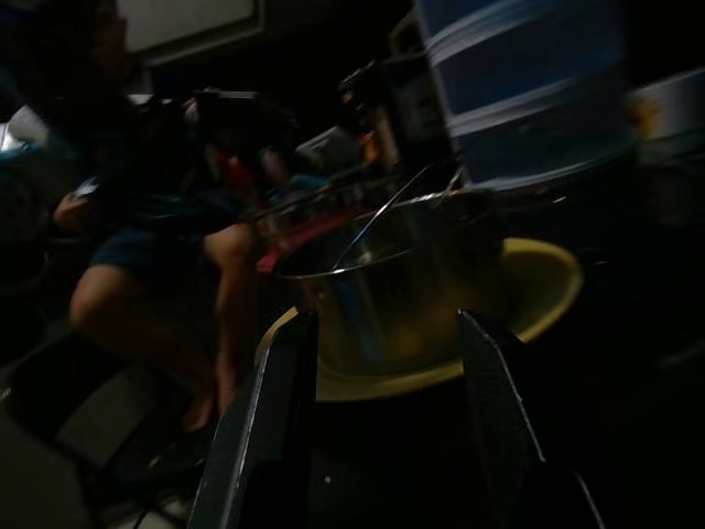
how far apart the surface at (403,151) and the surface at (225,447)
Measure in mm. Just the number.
870
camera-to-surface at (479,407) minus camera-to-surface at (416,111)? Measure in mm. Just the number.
-787
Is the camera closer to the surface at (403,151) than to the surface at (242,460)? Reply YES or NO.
NO
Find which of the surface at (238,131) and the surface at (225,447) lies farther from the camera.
surface at (238,131)
